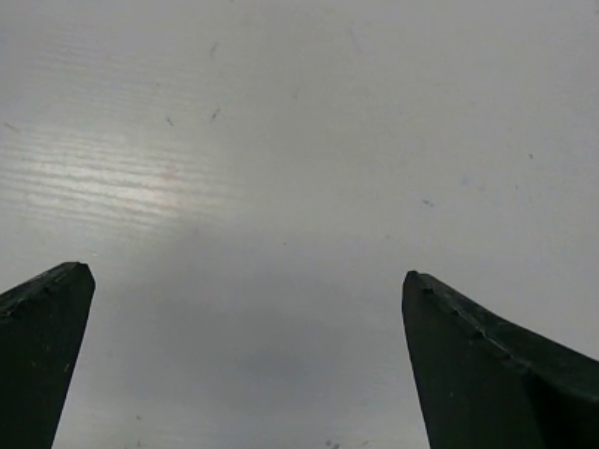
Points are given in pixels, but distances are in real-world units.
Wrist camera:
1. Give an estimate of the distance between pixel column 215, row 309 and pixel column 106, row 115. Roughly is fine. Answer in a sentence.
distance from pixel column 215, row 309 to pixel column 106, row 115 is roughly 129 millimeters
2. Depth check: which is nearer the camera, pixel column 598, row 448 or pixel column 215, row 309? Answer in a sentence.
Weighing pixel column 598, row 448 against pixel column 215, row 309 for camera distance, the nearer is pixel column 598, row 448.
3. Let me know the depth of pixel column 557, row 220. Roughly is fine. Answer in a sentence.
From where the picture was taken, pixel column 557, row 220 is about 384 millimeters away.
4. Estimate how far from the lens pixel column 106, row 115 is. Roughly is fine. Answer in a sentence.
Pixel column 106, row 115 appears at a camera distance of 326 millimeters.
5. quick q: pixel column 246, row 361 under 200 millimeters from the cam? Yes or no?
no
6. Can you measure pixel column 246, row 361 to pixel column 598, row 448? Roughly is fine. Answer in a sentence.
The estimated distance from pixel column 598, row 448 to pixel column 246, row 361 is 290 millimeters.
7. How far into the scene is pixel column 546, row 34, counting from the camera? Roughly is fine. Answer in a sentence.
Pixel column 546, row 34 sits 383 millimeters from the camera.
